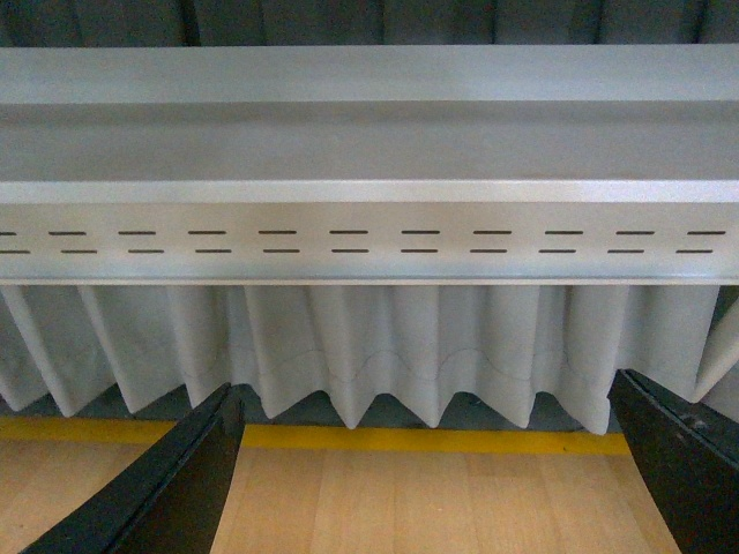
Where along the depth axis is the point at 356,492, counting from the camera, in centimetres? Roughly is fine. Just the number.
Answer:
72
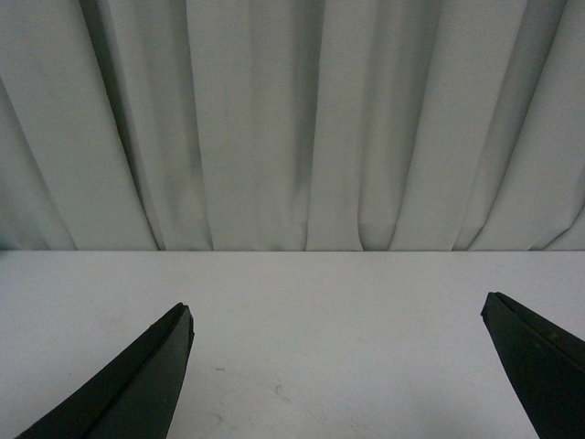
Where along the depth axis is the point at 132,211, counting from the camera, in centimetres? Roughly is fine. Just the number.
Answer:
53
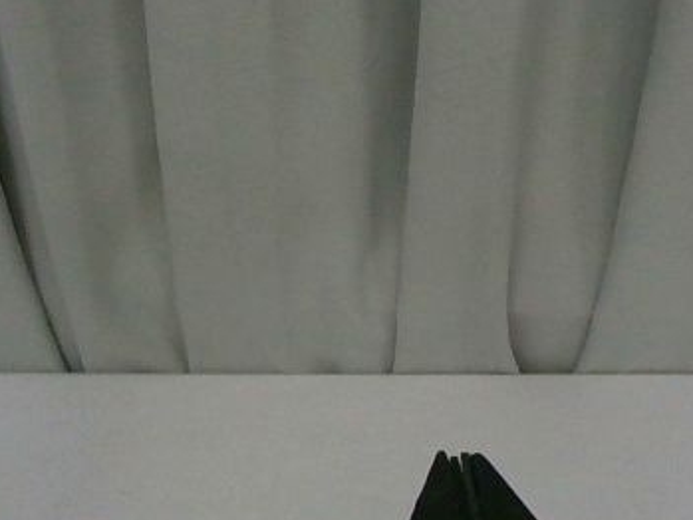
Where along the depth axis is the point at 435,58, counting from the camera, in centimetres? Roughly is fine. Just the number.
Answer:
41
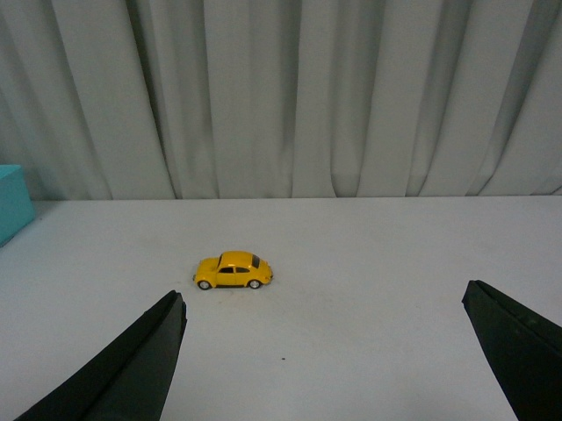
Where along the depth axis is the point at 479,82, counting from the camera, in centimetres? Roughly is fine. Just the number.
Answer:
55
